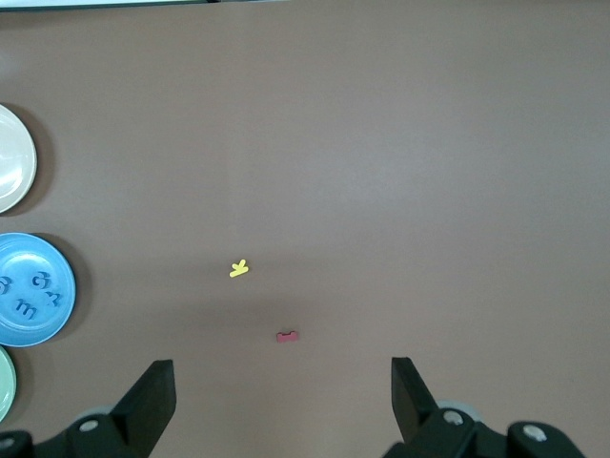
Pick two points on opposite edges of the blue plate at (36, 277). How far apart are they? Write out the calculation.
Actual size ≈ 18.3 cm
Opposite edges: (37, 237), (37, 343)
Size in the image = 343 - 237 = 106 px
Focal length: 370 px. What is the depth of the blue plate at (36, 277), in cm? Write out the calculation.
Distance from the camera = focal length · actual size / size in the image = 370 · 18.3 / 106 = 63.9 cm
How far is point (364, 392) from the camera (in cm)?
65.0
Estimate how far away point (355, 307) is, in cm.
64.2
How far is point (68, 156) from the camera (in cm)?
63.9
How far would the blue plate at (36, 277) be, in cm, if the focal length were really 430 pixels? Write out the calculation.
Distance from the camera = focal length · actual size / size in the image = 430 · 18.3 / 106 = 74.2 cm
